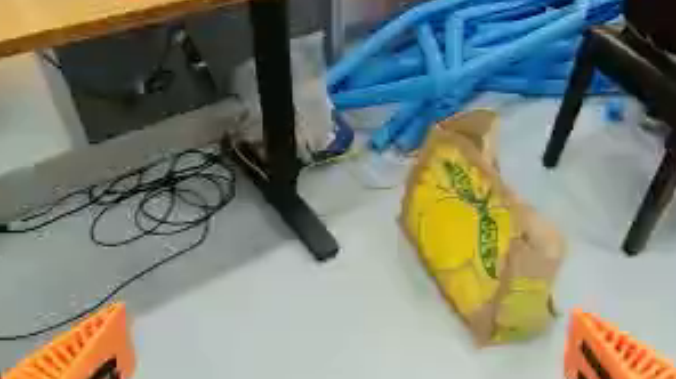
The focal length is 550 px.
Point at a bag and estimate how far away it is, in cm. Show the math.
Position in the image: (492, 252)
Edge pixels: (430, 136), (533, 331)
Apparent span = √((533 − 430)² + (331 − 136)²) = 221 px
Physical span ≈ 49.6 cm
Depth = focal length × physical span / apparent span = 550 × 49.6 / 221 = 123.4 cm
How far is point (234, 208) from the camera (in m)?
1.524
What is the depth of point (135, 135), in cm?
157.5
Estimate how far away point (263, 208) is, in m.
1.526
